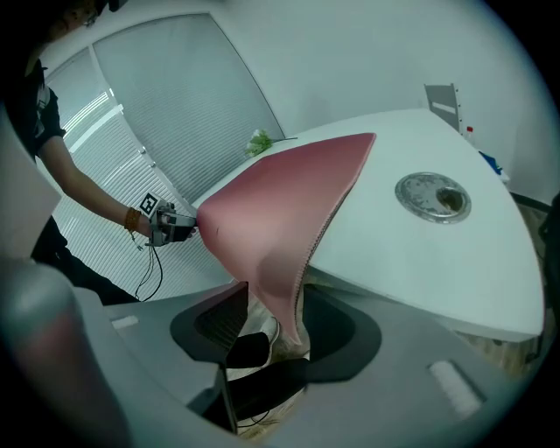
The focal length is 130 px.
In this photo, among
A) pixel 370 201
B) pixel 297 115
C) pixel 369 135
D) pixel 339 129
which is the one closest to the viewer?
pixel 370 201

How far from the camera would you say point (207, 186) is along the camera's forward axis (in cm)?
80.4

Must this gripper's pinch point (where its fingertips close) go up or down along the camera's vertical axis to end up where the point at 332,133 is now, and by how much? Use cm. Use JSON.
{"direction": "up", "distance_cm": 30.9}

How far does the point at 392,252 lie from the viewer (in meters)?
0.072

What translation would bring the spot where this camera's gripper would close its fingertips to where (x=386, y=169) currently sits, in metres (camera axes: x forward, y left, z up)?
(0.020, -0.134, 0.115)

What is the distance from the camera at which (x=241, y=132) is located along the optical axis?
87.0 cm

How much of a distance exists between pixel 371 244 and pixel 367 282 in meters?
0.028

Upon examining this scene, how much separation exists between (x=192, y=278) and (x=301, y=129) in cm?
147.7

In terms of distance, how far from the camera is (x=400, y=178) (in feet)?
0.352

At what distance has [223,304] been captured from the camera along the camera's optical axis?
0.213ft

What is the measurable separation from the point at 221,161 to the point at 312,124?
0.808 metres

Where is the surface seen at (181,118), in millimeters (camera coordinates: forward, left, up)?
(583, 609, 639)

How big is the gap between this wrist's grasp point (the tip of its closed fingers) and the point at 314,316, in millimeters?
44

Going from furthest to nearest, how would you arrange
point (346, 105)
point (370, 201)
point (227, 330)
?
1. point (346, 105)
2. point (370, 201)
3. point (227, 330)

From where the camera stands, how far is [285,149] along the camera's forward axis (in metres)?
0.438

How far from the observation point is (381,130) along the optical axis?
8.12 inches

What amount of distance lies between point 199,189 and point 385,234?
938 millimetres

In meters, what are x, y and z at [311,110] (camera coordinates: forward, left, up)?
(0.885, -0.257, 0.908)

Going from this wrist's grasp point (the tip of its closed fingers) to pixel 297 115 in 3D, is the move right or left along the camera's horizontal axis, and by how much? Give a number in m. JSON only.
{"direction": "right", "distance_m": 0.156}

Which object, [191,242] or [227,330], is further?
[191,242]

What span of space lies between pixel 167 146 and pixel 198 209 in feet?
2.076

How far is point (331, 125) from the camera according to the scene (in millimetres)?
427

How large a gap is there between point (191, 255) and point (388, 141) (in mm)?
1040

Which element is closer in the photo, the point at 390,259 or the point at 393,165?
the point at 390,259

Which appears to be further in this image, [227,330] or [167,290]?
[167,290]

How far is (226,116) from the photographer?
30.14 inches

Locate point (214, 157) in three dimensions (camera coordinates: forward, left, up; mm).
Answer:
(793, 438, 435)
